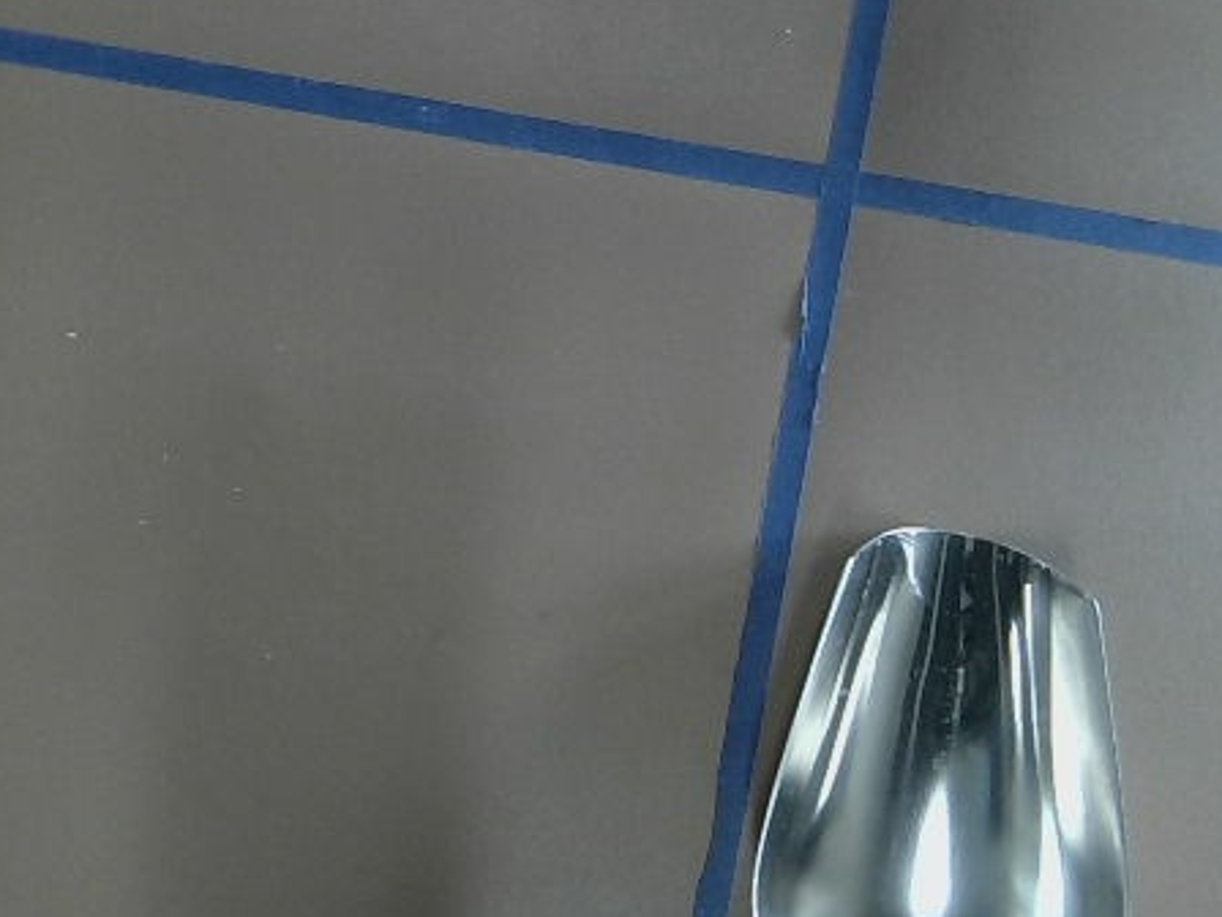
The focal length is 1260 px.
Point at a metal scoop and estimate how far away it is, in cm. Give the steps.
Pixel: (936, 828)
Opposite edges: (759, 833), (1122, 833)
Size in pixels = 1122 − 759 = 363 px
Physical size ≈ 9.9 cm
Distance = focal length × physical size / size in pixels = 1260 × 9.9 / 363 = 34.4 cm
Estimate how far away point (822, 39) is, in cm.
36.6
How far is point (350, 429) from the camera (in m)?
0.369
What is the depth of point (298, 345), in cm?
37.0
